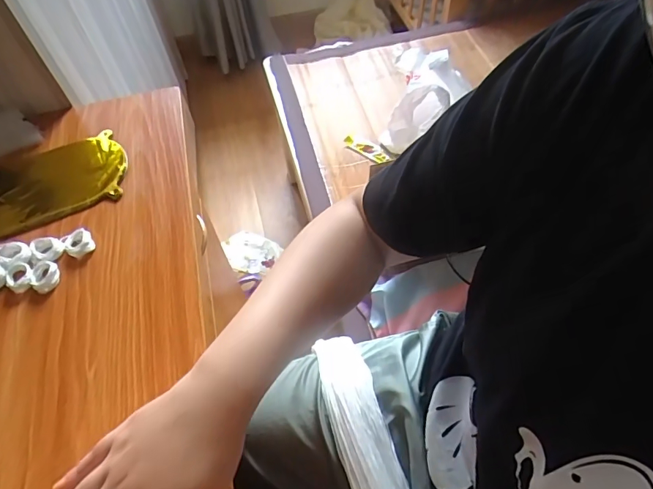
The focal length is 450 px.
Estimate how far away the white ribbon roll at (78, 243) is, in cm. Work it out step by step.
Opposite edges: (65, 251), (91, 235)
Real span: about 3.2 cm
Span in pixels = sqrt((91 - 65)^2 + (251 - 235)^2) = 31 px
Distance = focal length * real span / span in pixels = 450 * 3.2 / 31 = 46.5 cm
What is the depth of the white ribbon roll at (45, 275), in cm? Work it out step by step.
Opposite edges: (45, 260), (45, 294)
Real span: about 3.3 cm
Span in pixels = 294 - 260 = 34 px
Distance = focal length * real span / span in pixels = 450 * 3.3 / 34 = 43.7 cm
